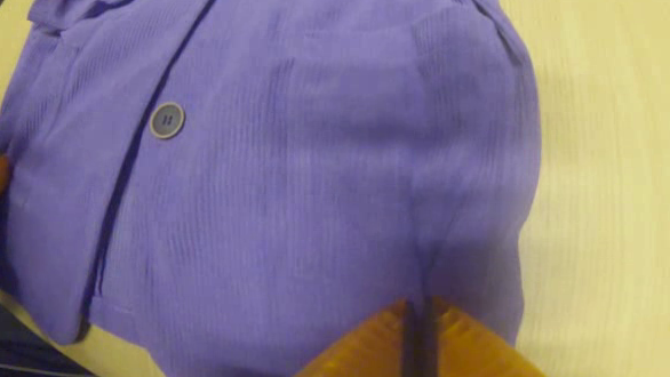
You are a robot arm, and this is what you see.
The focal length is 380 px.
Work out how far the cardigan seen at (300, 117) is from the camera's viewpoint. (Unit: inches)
About 6.2 inches from the camera.

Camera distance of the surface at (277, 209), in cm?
Looks like 15.2 centimetres.

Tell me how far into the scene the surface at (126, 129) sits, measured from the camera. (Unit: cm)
That's 17.8 centimetres.

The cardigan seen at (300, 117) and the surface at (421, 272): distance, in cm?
About 9.0 centimetres.

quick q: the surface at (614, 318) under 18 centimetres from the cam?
yes

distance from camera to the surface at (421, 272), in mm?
Maybe 140 millimetres.

